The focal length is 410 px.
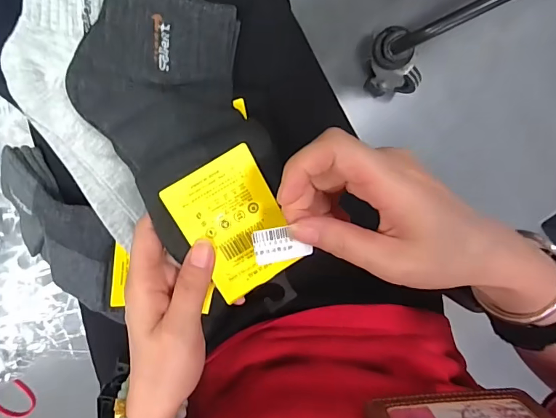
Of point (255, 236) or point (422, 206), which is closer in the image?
point (422, 206)

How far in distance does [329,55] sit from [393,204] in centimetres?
68.2

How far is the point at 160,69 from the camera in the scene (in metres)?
0.252

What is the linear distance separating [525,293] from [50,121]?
309mm

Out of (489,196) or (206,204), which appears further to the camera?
(489,196)

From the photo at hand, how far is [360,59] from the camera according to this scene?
812mm

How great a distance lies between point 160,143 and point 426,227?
165 mm

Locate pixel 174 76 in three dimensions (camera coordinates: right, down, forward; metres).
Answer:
(-0.066, -0.082, 0.253)

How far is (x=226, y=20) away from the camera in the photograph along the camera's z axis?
243mm

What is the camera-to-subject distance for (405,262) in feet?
0.675

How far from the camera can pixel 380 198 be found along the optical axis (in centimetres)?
19.4

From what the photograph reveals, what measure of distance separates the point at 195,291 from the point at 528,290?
0.603 feet

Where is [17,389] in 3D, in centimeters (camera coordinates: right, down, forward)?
(-50.9, 35.1, 74.1)

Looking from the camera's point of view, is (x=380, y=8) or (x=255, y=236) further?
(x=380, y=8)

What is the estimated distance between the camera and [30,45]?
0.824 feet

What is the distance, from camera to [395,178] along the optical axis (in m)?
0.192

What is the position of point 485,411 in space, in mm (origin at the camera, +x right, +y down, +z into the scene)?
(115, 114, 245)

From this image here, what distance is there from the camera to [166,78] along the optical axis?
0.829 feet

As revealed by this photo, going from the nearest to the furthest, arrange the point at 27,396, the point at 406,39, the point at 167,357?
the point at 167,357
the point at 406,39
the point at 27,396

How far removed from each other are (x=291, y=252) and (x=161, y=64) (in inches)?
5.52

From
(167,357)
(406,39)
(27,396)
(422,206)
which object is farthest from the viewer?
(27,396)

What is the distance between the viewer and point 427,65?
32.96 inches

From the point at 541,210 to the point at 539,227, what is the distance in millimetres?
40
